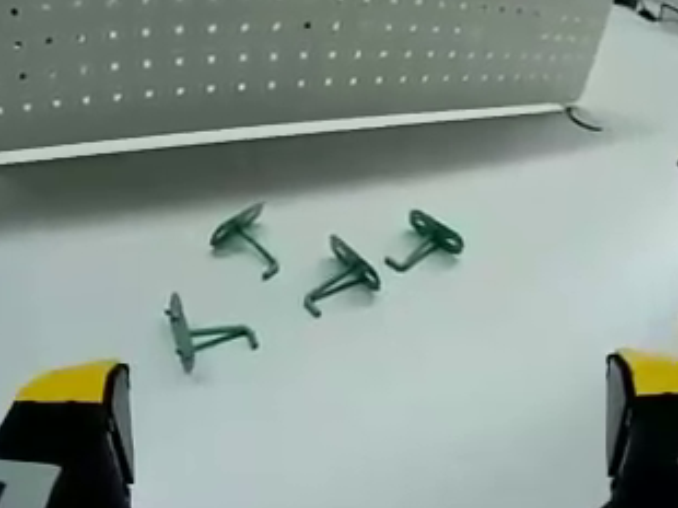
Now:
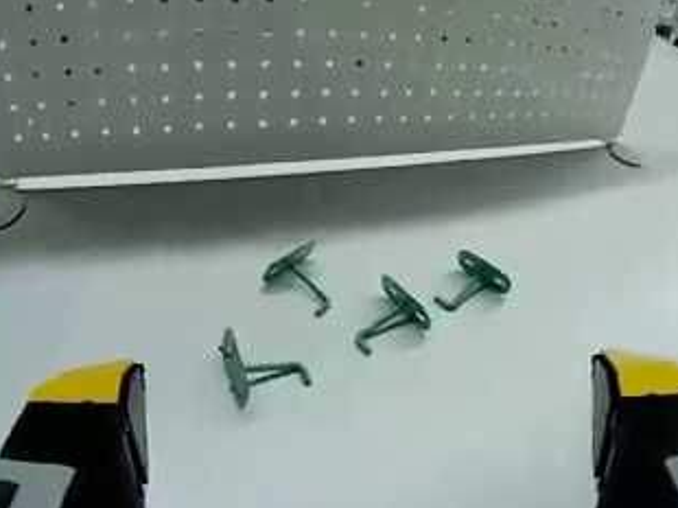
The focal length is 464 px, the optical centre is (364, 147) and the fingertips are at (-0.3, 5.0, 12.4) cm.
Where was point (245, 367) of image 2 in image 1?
[191, 330]
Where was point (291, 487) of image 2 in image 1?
[241, 452]
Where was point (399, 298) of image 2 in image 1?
[348, 259]
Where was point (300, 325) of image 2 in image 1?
[248, 287]
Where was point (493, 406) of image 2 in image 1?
[447, 368]
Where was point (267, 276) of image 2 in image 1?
[214, 240]
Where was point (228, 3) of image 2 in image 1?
out of view
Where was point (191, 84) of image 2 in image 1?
[139, 51]
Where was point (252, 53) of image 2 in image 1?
[199, 18]
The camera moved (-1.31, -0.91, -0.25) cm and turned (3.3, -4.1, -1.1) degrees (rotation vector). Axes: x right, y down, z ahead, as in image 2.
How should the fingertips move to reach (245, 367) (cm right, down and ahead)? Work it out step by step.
In image 1: (191, 330)
Lens distortion: too large to triangulate
Estimated depth: about 22.8 cm
Right of the camera: about -6.6 cm
Down from the camera: about 12.0 cm
Offset = (right, down, depth) - fingertips = (-6.6, 12.0, 22.8) - (-0.3, 5.0, 12.4) = (-6.3, 7.0, 10.4) cm
Between the fingers? no
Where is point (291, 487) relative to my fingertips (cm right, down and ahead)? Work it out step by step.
In image 1: (241, 452)
Lens distortion: too large to triangulate
Estimated depth: about 17.2 cm
Right of the camera: about -3.4 cm
Down from the camera: about 15.8 cm
Offset = (right, down, depth) - fingertips = (-3.4, 15.8, 17.2) - (-0.3, 5.0, 12.4) = (-3.1, 10.8, 4.8) cm
Between the fingers? no
